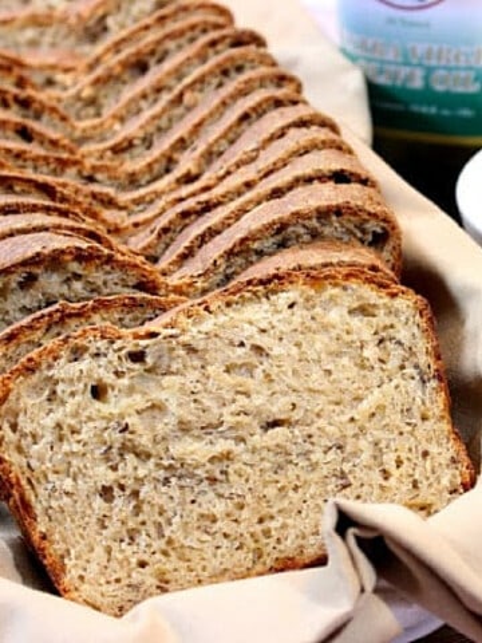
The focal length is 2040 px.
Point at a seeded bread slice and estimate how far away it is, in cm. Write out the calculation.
Location: (245, 196)
Opposite edges: (135, 249), (339, 150)
Span in the image = sqrt((339 - 135)^2 + (249 - 150)^2) = 227 px
Real span: about 6.3 cm
Depth = focal length * real span / span in the image = 2040 * 6.3 / 227 = 56.6 cm
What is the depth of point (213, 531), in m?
0.50
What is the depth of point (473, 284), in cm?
54.6
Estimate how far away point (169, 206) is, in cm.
58.0
